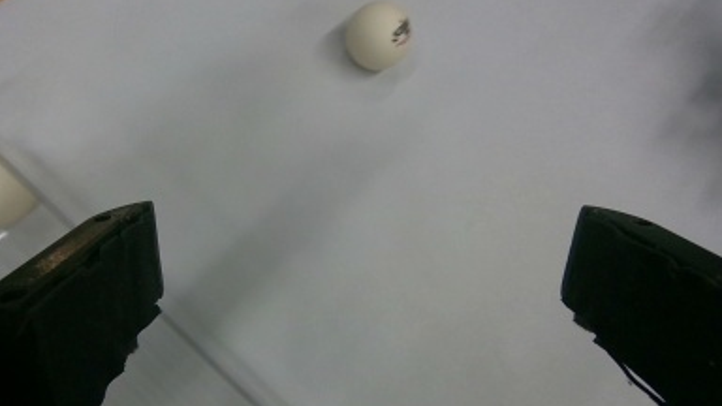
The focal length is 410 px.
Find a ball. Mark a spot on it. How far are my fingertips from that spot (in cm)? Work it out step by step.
Where the fingertips would meet: at (358, 230), depth ≈ 11.4 cm
Ball: at (378, 36), depth ≈ 23.5 cm
Forward = object depth - fingertip depth = 23.5 - 11.4 = 12.1 cm
Right of the fingertips ≈ 2.2 cm
Down from the fingertips ≈ -10.4 cm
Total distance = √(forward² + right² + down²) = √(12.1² + 2.2² + (-10.4)²) = 16.1 cm
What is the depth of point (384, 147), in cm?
25.9
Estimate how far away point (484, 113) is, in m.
0.273
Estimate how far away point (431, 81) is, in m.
0.273
